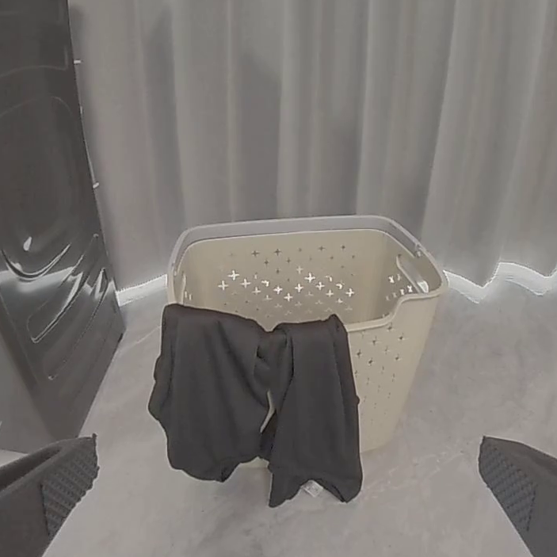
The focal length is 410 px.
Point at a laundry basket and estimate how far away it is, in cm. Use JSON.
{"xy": [358, 268], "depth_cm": 76.0}
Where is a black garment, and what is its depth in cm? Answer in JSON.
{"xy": [237, 394], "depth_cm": 50.1}
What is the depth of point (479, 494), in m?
0.58
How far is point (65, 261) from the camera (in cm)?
67.7
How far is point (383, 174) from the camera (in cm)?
97.1
